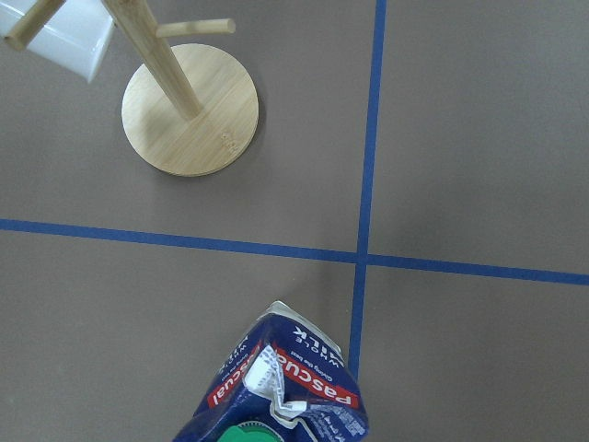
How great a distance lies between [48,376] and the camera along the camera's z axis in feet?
1.254

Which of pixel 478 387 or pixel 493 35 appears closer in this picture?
pixel 478 387

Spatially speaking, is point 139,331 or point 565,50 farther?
point 565,50

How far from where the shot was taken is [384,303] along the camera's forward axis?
1.283 feet

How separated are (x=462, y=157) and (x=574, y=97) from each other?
128mm

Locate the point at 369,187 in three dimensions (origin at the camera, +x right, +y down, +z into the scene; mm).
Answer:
(70, -34, 403)

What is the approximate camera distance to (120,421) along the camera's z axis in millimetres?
378

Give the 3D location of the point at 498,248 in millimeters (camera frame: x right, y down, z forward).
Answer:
(189, 23, 397)

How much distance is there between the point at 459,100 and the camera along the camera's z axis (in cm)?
41.4

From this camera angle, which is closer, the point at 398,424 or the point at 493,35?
the point at 398,424

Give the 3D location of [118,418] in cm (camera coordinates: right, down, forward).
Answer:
(-15.6, 17.3, 37.8)

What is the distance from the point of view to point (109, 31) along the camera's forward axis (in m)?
0.270

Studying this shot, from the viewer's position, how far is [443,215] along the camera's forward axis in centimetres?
40.1

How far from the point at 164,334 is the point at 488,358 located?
0.293m

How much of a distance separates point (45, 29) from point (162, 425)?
322 millimetres

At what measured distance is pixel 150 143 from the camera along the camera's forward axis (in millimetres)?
394

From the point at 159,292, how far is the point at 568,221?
1.264 feet

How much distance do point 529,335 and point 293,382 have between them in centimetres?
27.5

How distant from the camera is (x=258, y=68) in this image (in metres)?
0.417

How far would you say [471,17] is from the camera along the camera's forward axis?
1.390 feet

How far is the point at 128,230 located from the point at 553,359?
40.6 centimetres
